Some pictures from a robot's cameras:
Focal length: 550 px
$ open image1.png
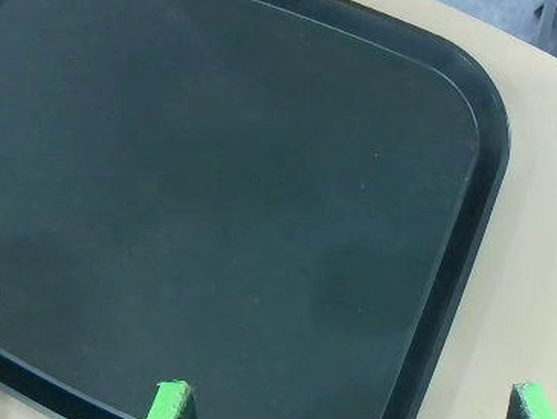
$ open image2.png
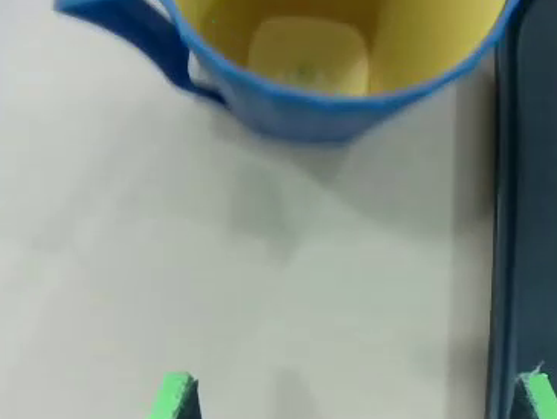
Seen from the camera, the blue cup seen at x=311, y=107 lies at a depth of 10.4 cm.
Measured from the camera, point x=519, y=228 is 21.4 cm away.
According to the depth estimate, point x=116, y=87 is 21.9 cm from the camera.
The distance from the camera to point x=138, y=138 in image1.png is 29.8 cm.
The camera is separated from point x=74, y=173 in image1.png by 29.6 cm.
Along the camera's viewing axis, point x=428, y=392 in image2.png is 21.4 cm out.
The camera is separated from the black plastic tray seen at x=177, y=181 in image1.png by 29.3 cm.
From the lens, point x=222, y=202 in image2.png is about 21.7 cm away.
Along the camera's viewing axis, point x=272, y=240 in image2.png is 21.6 cm out.
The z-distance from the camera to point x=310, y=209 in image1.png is 28.8 cm.
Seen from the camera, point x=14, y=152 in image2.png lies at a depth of 21.8 cm.
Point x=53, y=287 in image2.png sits 21.5 cm from the camera.
